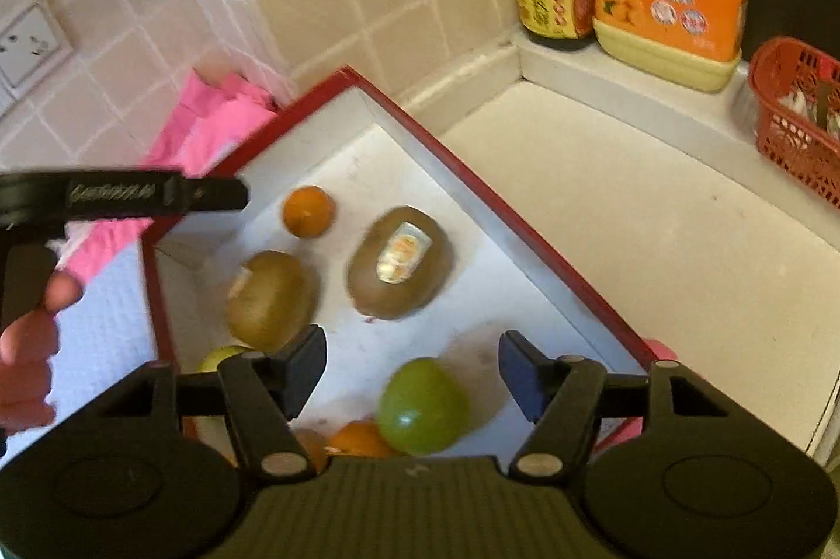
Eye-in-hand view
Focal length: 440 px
Imagine arms parked at each side of the frame. Which arm, left or right, would need to stretch more to reach the pink towel at (209, 122)?
Answer:
right
With sorted(objs, key=lambda o: o.x), would the pink towel at (209, 122) appear after or before a detection at the image's centre column?
Answer:
before
